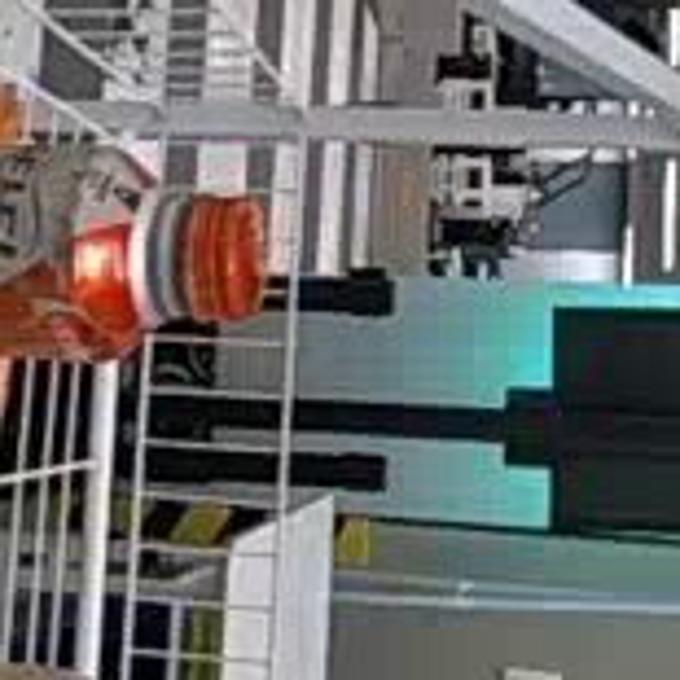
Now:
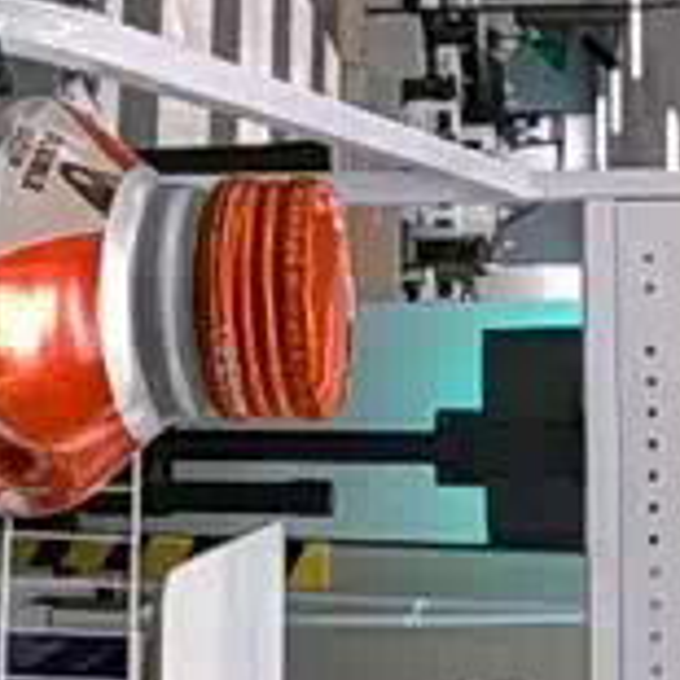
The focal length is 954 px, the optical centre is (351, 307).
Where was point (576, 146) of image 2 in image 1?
hidden
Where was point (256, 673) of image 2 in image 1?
[304, 649]
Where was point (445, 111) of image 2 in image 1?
[479, 91]
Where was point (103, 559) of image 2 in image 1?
[140, 527]
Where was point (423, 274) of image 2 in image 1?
[449, 254]
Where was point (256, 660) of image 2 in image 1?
[305, 636]
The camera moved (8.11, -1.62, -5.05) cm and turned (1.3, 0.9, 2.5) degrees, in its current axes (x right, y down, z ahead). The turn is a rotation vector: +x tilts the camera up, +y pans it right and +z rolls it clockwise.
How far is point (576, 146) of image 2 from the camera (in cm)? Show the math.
Match in image 1: hidden, so can't triangulate
Depth by eye ≈ 771.5 cm
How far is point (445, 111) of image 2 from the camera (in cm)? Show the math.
Match in image 1: (479, 91)
Lens distortion: small
Corrected for the turn = (479, 91) rotated by (-1.3, -0.9, -2.5) degrees = (454, 109)
Parallax in x = 454 − 445 = 9 px, too small to triangulate
Depth by eye ≈ 787.9 cm
